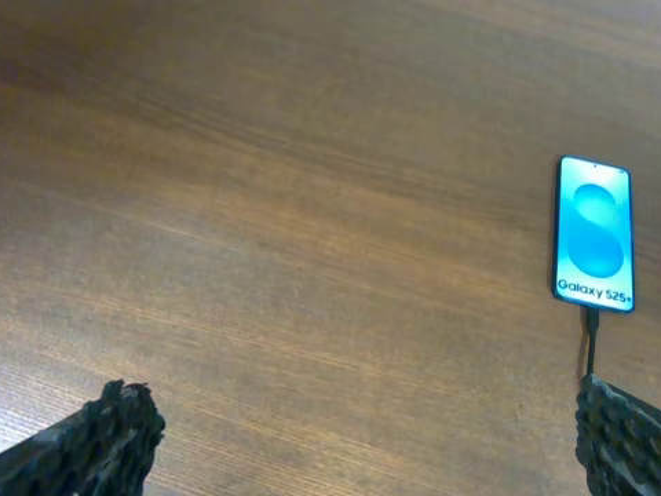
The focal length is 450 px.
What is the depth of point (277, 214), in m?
0.408
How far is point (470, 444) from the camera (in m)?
0.351
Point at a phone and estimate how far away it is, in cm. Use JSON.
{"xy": [592, 267], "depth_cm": 41.3}
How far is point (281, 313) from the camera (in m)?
0.374
